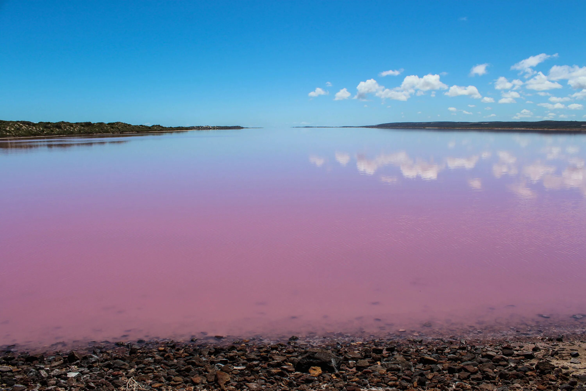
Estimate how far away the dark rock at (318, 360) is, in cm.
312.5
